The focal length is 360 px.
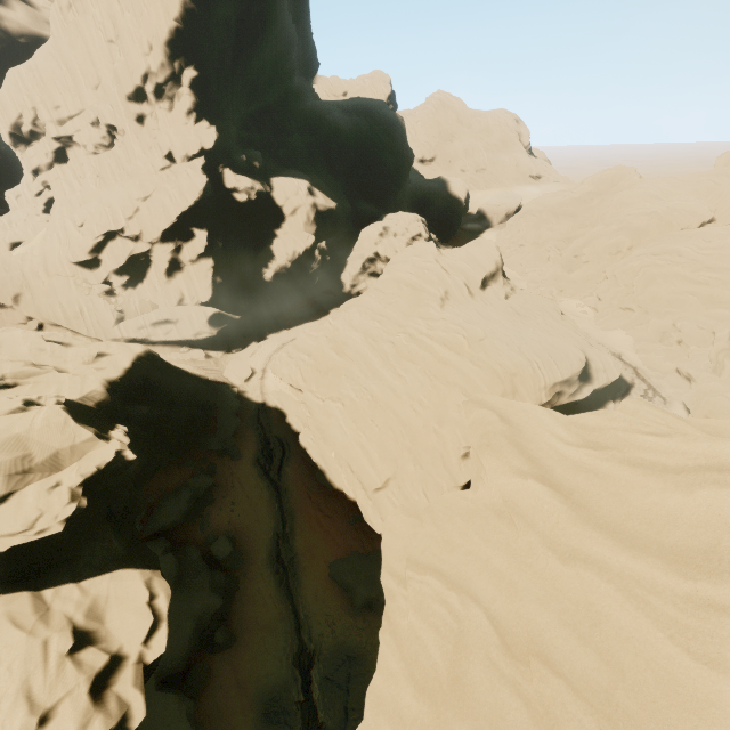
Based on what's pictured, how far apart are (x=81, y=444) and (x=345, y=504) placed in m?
19.9

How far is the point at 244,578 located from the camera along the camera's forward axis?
89.5ft

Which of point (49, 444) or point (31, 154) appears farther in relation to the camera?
point (31, 154)

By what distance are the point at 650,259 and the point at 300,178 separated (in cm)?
4569

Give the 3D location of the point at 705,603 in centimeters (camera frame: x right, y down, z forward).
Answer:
(489, 343, 524)

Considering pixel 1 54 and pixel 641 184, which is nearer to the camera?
pixel 641 184

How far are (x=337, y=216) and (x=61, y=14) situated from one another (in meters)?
47.6

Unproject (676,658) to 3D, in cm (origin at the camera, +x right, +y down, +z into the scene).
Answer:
(442, 416, 518)

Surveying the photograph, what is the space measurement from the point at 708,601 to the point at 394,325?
30.1m

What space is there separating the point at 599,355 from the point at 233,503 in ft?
113

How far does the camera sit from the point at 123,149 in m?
48.8

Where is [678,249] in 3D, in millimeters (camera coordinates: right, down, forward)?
(34259, -12668, 39938)

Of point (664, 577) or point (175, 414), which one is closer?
point (664, 577)

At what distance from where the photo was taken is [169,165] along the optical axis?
46312mm

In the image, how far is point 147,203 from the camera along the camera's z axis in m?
43.6

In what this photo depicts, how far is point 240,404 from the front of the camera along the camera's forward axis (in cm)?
3838

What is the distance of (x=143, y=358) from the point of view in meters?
29.1

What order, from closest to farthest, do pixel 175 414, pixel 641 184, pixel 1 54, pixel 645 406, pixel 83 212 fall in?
pixel 645 406 < pixel 175 414 < pixel 83 212 < pixel 641 184 < pixel 1 54

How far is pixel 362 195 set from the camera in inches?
2562

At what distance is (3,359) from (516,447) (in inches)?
1099

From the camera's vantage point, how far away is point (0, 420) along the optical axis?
1577cm

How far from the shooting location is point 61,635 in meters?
10.8

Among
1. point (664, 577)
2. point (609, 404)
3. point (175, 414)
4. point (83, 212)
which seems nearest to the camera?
point (664, 577)
